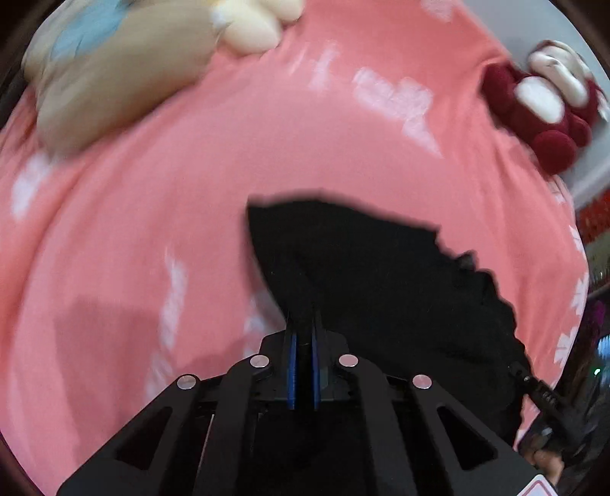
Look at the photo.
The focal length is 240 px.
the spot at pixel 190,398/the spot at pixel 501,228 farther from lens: The spot at pixel 501,228.
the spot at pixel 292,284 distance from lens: 13.4 centimeters.
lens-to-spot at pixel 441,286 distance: 17.5 centimeters.
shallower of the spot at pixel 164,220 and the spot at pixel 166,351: The spot at pixel 166,351.
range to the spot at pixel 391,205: 21.9 centimeters.
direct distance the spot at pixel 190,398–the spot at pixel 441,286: 19.2 centimeters.
